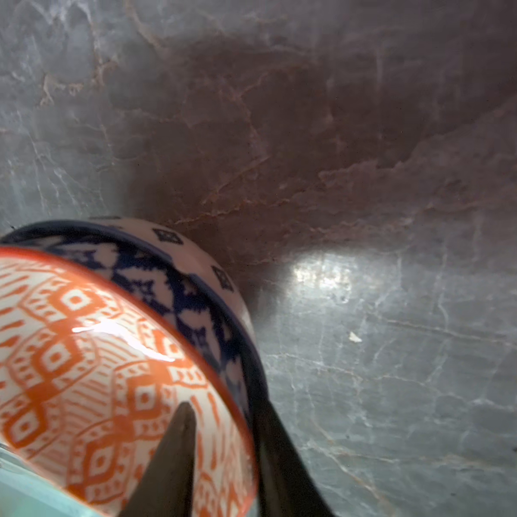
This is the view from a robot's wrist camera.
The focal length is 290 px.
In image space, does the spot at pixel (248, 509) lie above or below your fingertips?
The spot at pixel (248, 509) appears below the fingertips in the shot.
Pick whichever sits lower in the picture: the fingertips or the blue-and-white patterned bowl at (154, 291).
The fingertips are lower in the picture.
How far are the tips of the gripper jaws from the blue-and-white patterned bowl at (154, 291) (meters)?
Distance is 0.051 m.
